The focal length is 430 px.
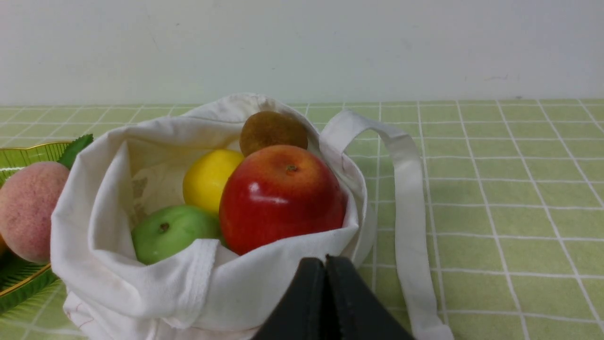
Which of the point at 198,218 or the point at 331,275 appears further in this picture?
the point at 198,218

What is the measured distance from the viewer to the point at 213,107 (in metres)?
0.364

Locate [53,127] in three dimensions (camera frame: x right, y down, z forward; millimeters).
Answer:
(-369, -73, 617)

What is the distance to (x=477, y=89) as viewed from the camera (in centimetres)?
56.5

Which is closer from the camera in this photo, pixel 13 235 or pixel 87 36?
pixel 13 235

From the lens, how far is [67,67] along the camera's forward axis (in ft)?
2.101

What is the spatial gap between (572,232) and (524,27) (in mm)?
277

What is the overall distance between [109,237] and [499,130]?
42.6 cm

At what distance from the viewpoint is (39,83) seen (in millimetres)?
669

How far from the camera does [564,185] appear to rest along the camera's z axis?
0.398 metres

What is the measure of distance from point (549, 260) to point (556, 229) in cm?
4.0

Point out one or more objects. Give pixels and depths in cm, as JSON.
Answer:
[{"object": "pink peach", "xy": [28, 208], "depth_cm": 30.9}, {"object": "strap handle", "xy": [408, 208], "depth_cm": 35.7}, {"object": "brown kiwi", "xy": [273, 131], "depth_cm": 30.4}, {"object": "open white cloth bag", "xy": [142, 278], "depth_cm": 20.3}, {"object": "red apple", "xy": [281, 196], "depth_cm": 23.9}, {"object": "green fruit", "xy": [170, 231], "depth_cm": 26.9}]

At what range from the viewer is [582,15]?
0.489 m

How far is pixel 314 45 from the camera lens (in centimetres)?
56.0

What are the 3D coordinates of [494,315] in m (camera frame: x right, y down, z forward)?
(0.122, 0.091, 0.285)

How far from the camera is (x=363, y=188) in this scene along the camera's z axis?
0.278 meters

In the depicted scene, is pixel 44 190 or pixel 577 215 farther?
pixel 577 215

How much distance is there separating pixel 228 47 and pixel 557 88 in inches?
16.97
